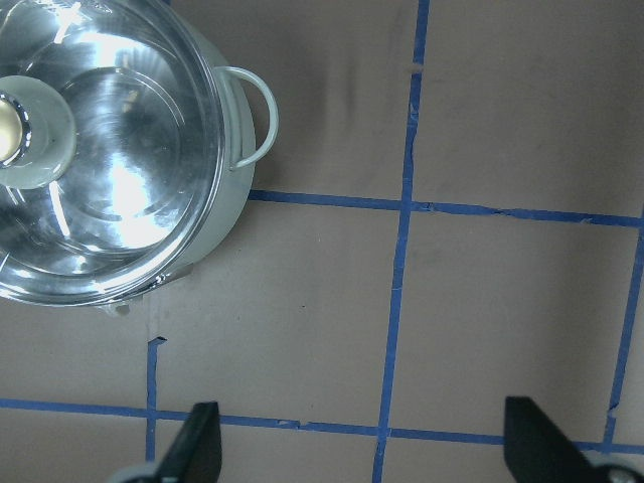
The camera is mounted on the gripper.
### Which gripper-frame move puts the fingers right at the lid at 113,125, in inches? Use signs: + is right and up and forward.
(-6.7, +4.8, +8.0)

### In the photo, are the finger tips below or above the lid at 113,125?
below

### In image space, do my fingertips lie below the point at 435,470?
no

